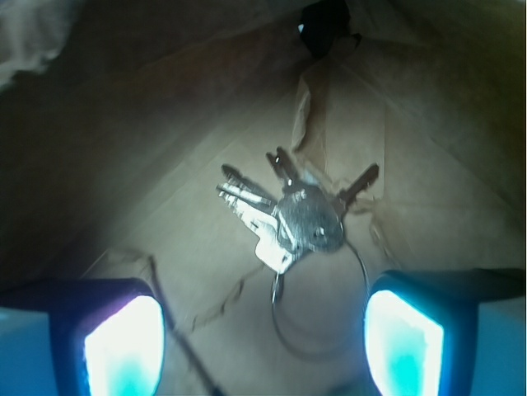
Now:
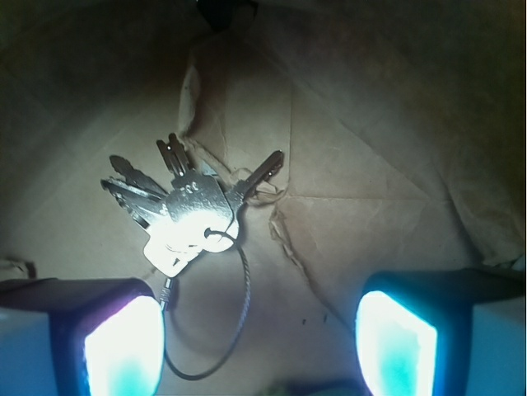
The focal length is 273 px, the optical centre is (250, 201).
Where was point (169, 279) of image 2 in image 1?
[278, 274]
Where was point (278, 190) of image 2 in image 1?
[375, 199]
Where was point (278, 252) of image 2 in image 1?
[378, 253]
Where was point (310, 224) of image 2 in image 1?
[404, 229]
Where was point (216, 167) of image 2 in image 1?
[320, 178]
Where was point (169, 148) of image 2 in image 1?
[277, 160]
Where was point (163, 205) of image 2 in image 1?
[273, 210]
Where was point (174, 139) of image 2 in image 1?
[282, 152]
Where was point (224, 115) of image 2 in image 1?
[324, 132]
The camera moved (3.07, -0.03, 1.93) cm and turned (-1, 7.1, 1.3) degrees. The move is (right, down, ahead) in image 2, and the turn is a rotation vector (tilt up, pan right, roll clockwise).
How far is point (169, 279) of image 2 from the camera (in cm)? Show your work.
In image 1: (278, 274)
Lens distortion: small
With the camera's turn undone = (278, 274) rotated by (1, -7.1, -1.3) degrees = (246, 268)
Parallax in x = 246 - 169 = 77 px
Pixels from centre = 246 - 250 = -4 px
Depth = (focal length * move right - pixels from centre * move ahead) / parallax = (273 * 3.07 - (-4) * 1.93) / 77 = (838.11 - (-7.72)) / 77 = 845.83 / 77 = 11.0 cm
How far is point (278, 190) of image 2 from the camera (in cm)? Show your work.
In image 1: (375, 199)
Lens distortion: small
With the camera's turn undone = (375, 199) rotated by (1, -7.1, -1.3) degrees = (336, 192)
Parallax in x = 336 - 278 = 58 px
Pixels from centre = 336 - 250 = 86 px
Depth = (focal length * move right - pixels from centre * move ahead) / parallax = (273 * 3.07 - 86 * 1.93) / 58 = (838.11 - 165.98) / 58 = 672.13 / 58 = 11.6 cm
